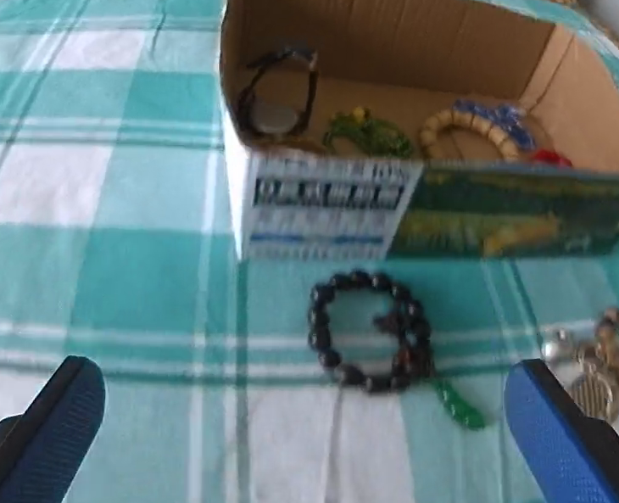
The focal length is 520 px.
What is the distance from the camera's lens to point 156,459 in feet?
0.707

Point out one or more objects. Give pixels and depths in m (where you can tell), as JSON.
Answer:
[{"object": "checked tablecloth", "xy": [52, 183], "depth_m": 0.308}, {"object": "cardboard box", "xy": [443, 132], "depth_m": 0.401}, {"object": "black bead bracelet", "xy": [370, 340]}]

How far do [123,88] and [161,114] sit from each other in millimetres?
47

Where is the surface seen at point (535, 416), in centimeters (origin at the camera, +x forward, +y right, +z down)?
(9.9, 4.7, 3.5)

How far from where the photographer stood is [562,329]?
0.299 meters

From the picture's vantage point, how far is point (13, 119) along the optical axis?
341mm

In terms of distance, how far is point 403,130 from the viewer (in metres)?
0.398

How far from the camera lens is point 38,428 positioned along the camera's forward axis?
0.269ft

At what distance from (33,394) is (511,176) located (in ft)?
0.880

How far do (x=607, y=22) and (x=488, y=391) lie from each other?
9.045ft

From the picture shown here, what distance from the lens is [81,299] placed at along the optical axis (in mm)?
261

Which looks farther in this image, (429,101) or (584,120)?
(429,101)

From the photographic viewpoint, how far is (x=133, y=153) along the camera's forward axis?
0.338 metres

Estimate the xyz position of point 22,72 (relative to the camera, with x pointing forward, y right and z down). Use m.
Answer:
(0.380, -0.245, -0.149)

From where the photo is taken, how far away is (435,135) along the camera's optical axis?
1.266 feet

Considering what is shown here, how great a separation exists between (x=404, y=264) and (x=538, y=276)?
0.320ft

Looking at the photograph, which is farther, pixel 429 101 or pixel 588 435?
pixel 429 101

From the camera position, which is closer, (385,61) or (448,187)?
(448,187)
